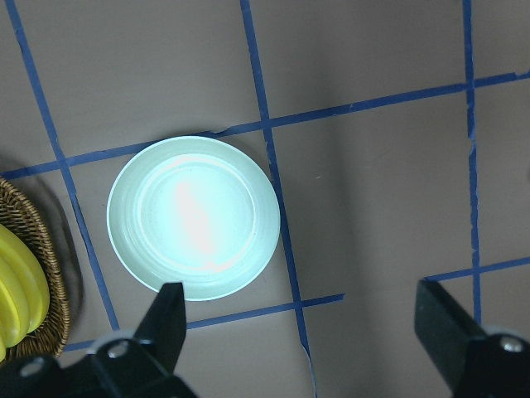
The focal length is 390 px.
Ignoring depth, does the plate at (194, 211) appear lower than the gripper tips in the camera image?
No.
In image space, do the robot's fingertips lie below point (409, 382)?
No.
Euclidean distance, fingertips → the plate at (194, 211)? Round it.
32 cm.
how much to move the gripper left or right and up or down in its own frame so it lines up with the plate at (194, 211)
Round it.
11 cm left, 4 cm down.
